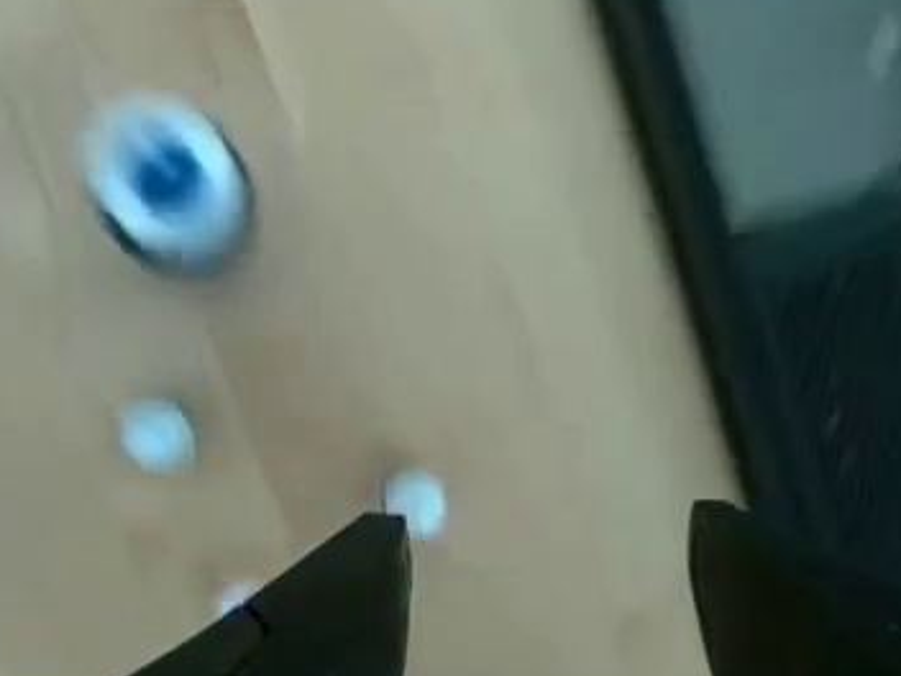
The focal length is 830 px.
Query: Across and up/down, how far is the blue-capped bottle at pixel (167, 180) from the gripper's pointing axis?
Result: Left by 8.0cm / up by 3.3cm.
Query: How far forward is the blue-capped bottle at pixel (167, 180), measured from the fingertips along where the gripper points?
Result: Roughly 10.0cm.
